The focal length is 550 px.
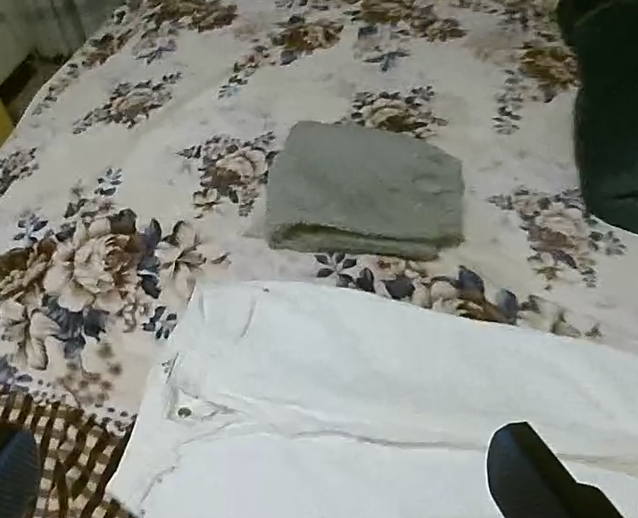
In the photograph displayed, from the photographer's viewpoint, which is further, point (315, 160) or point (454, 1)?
point (454, 1)

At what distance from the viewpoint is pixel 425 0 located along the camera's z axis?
129.1 cm

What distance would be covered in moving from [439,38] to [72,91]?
860 mm

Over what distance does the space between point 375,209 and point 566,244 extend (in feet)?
1.068

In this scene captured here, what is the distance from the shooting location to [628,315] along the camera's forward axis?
0.739 meters

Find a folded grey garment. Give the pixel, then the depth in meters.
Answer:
(366, 189), 0.802 meters

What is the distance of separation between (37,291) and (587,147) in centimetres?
96.1

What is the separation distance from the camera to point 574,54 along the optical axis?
44.40 inches

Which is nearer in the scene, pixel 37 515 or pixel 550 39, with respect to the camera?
pixel 37 515

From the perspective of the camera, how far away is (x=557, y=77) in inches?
42.44

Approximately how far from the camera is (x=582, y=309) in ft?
2.464

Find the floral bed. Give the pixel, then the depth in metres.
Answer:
(219, 87), 1.100 metres

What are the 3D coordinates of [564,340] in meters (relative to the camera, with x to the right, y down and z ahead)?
(0.348, 0.112, 0.714)

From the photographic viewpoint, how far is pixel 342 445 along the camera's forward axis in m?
0.636

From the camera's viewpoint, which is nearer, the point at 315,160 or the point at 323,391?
the point at 323,391

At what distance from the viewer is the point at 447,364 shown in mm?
700

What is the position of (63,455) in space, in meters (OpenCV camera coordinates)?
(-0.329, 0.260, 0.630)

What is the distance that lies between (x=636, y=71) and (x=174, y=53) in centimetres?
99.5

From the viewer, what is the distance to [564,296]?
76.8 centimetres
